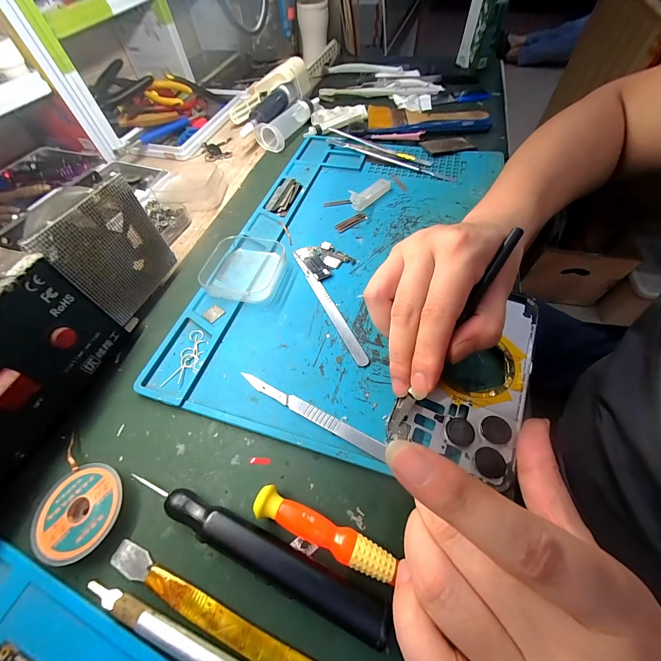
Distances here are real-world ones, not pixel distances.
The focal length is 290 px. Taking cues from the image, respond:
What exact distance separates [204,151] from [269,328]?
32.0 centimetres

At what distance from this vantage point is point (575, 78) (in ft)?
2.584

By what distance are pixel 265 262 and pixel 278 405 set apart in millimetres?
132

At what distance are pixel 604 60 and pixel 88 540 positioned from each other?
1226 mm

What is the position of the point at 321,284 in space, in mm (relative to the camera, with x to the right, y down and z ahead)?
(-8, -40, 244)

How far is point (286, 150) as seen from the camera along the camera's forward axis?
374 millimetres

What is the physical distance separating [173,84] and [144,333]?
439 millimetres

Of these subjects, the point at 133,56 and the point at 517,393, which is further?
the point at 133,56

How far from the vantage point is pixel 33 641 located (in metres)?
0.133

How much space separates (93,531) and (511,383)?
0.826ft

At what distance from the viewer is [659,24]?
0.530m

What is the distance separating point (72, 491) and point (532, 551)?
0.219 metres

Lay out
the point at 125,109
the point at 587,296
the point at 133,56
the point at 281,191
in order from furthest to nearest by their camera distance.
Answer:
1. the point at 587,296
2. the point at 133,56
3. the point at 125,109
4. the point at 281,191

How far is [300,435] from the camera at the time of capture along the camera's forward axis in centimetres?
17.9

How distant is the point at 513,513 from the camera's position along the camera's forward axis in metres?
0.086

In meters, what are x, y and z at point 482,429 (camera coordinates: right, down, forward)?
(0.090, 0.058, 0.168)

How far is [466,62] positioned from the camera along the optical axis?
0.474 meters

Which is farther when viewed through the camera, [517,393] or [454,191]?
[454,191]

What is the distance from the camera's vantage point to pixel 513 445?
6.39 inches

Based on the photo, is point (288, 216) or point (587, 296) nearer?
point (288, 216)

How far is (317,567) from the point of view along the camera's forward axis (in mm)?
139

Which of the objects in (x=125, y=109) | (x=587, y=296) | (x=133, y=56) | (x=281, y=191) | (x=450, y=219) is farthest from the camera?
(x=587, y=296)

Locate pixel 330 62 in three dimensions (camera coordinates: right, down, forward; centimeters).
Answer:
(0.0, -47.4, 50.4)
